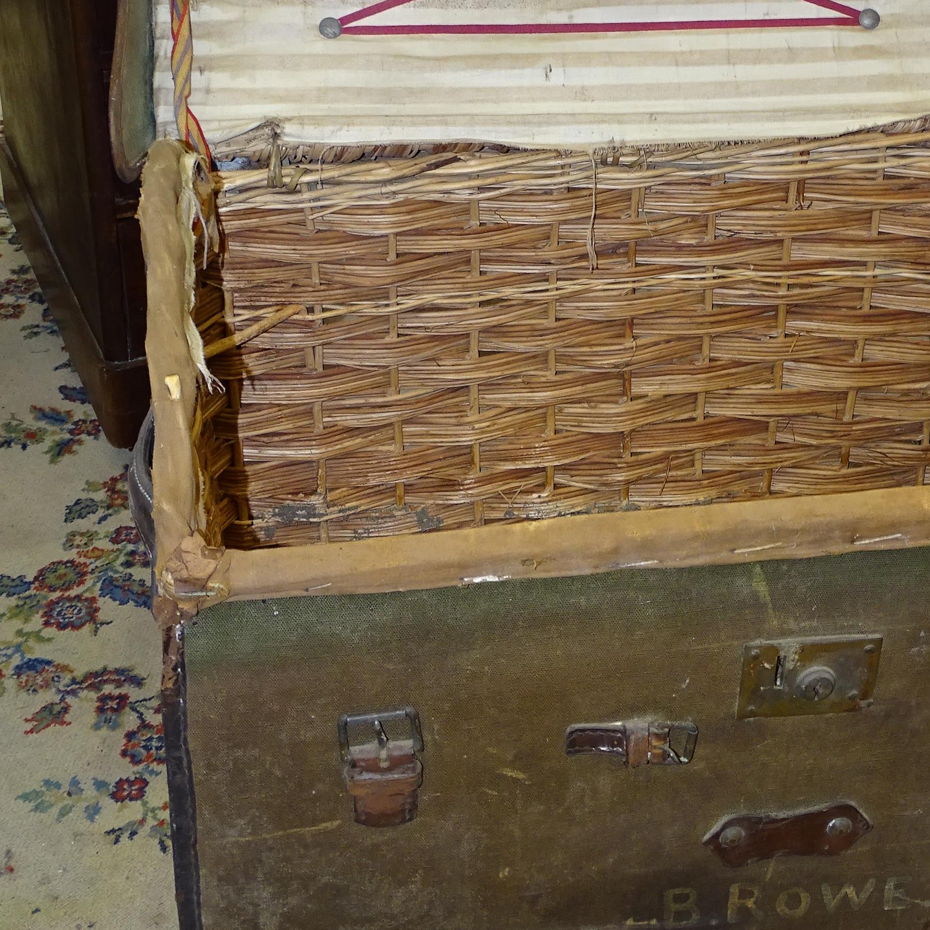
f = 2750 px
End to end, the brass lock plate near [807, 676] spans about 0.09 metres.
